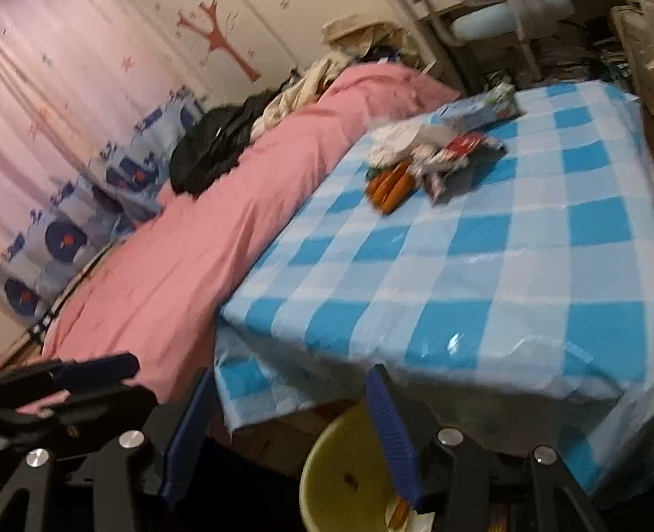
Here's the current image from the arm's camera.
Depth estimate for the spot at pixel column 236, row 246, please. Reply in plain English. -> The depth of the spot at pixel column 236, row 246 is 48.8 centimetres.
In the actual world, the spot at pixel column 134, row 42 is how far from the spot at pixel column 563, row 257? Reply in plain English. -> The Euclidean distance from the spot at pixel column 134, row 42 to the spot at pixel column 563, row 257 measures 214.6 centimetres.
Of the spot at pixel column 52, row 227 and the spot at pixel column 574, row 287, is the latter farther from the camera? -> no
